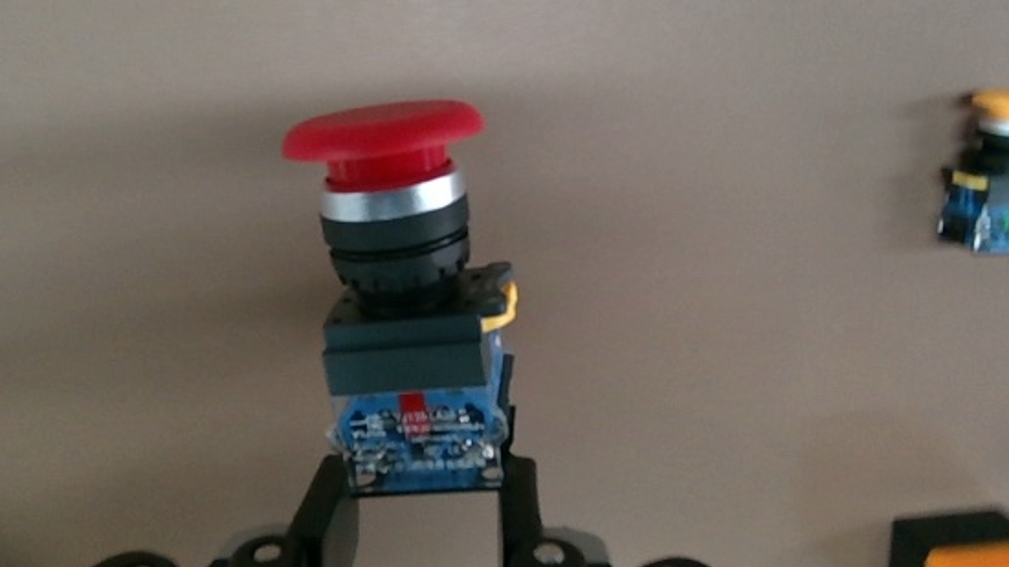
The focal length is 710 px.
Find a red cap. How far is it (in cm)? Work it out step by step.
Position in the image: (373, 147)
Edge pixels: (297, 160), (478, 132)
Size in the image = sqrt((478 - 297)^2 + (160 - 132)^2) = 183 px
True size ≈ 4.0 cm
Depth = focal length * true size / size in the image = 710 * 4.0 / 183 = 15.5 cm
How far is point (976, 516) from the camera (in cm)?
43.3
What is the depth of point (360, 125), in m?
0.150
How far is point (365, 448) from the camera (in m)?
0.152
